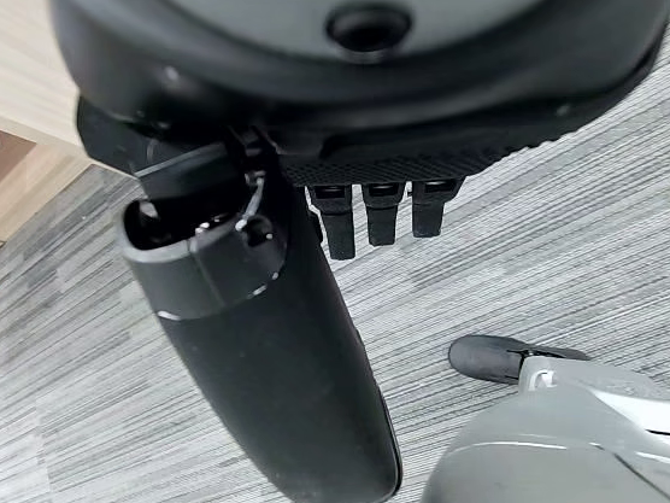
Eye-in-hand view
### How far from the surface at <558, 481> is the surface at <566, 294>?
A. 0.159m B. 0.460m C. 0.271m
B

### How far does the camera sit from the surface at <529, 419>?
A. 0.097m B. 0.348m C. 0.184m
C

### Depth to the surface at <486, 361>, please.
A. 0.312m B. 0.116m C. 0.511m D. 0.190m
C

